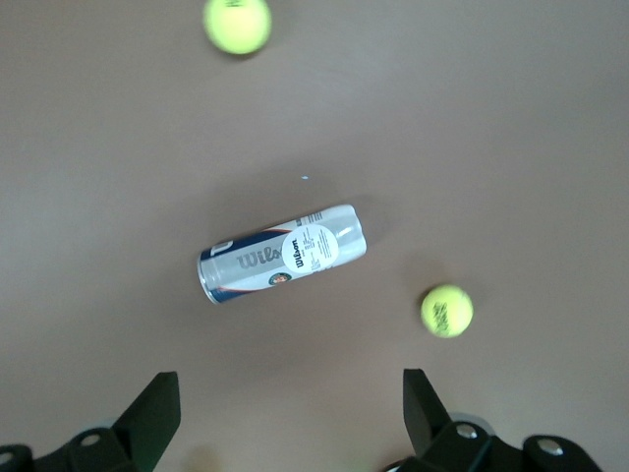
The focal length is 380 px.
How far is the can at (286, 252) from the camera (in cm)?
47.6
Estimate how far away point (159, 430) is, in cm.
13.1
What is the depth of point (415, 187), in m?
0.53
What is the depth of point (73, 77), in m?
0.47
